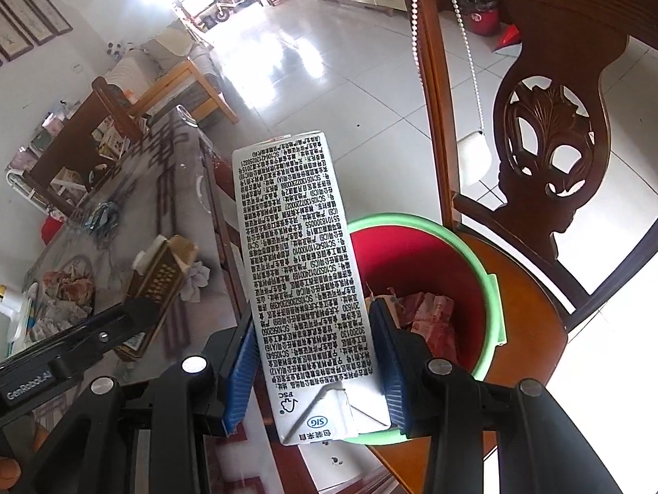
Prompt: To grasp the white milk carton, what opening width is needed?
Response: 1.4 in

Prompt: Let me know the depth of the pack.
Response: 6.8 in

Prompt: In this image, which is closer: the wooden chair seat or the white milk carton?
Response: The white milk carton

